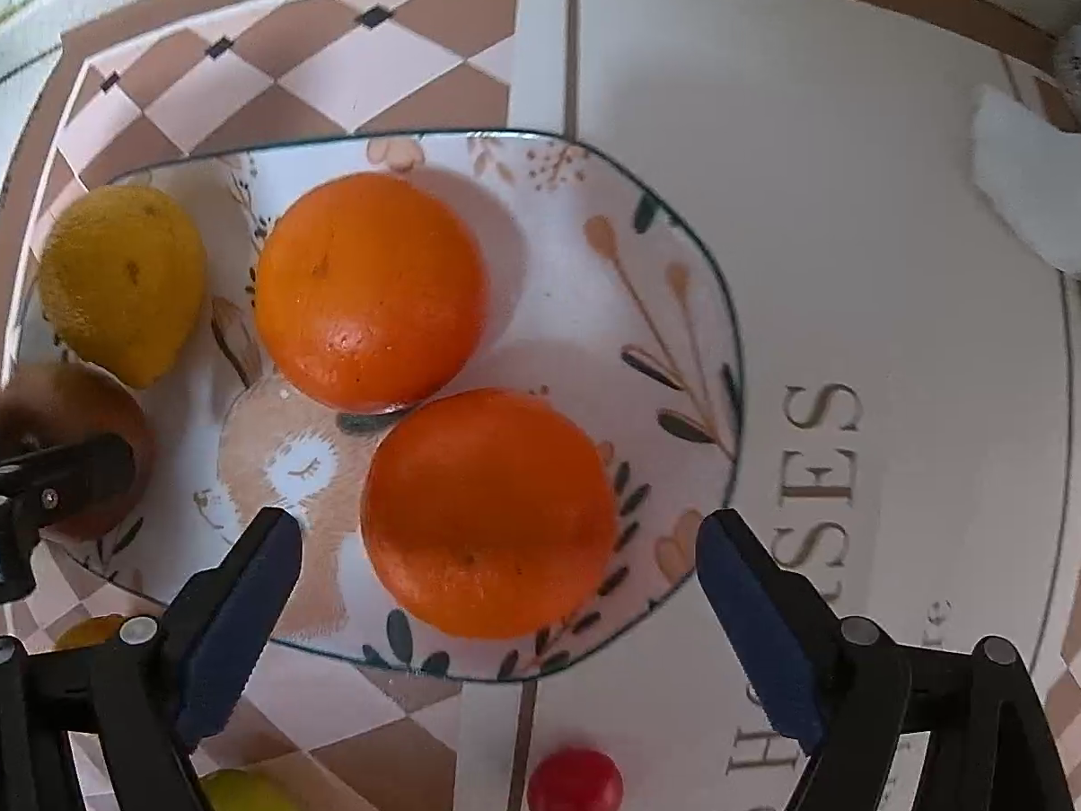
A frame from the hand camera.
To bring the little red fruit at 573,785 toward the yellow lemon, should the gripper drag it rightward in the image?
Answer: No.
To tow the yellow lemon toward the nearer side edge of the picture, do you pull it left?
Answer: Yes.
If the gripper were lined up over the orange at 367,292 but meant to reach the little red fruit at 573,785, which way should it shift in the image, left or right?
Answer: Right.
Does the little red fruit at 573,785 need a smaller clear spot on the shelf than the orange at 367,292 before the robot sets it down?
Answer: Yes.
